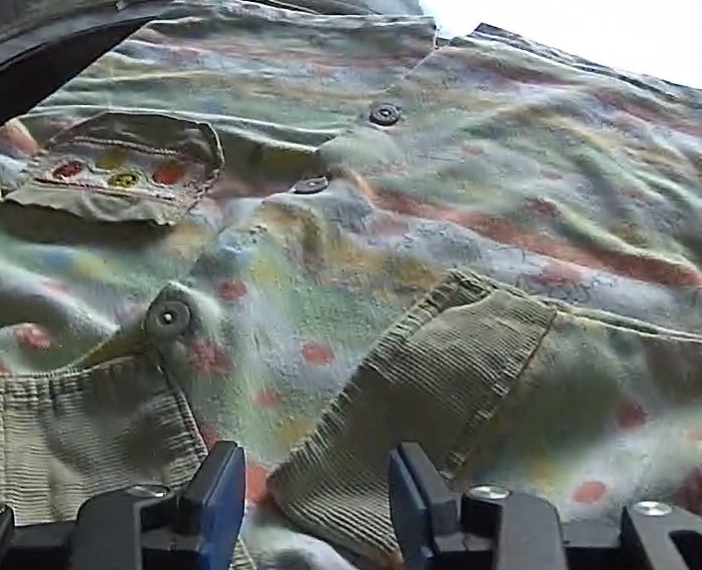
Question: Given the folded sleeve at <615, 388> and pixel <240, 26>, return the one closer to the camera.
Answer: The folded sleeve at <615, 388>.

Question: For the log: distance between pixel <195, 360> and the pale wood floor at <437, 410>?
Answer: No pale wood floor in this image.

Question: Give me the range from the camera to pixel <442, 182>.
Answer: 28.8 cm.

